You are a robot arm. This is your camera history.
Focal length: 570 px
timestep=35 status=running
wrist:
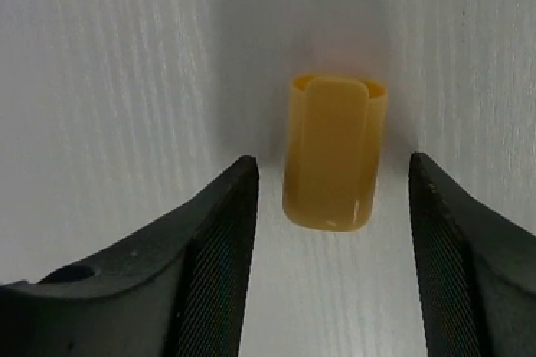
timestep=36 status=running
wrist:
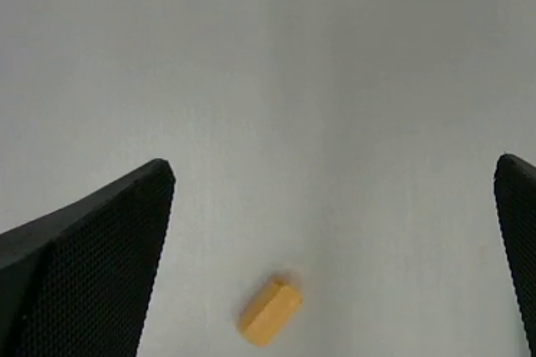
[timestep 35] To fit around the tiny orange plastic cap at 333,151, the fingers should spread 2.4 cm.
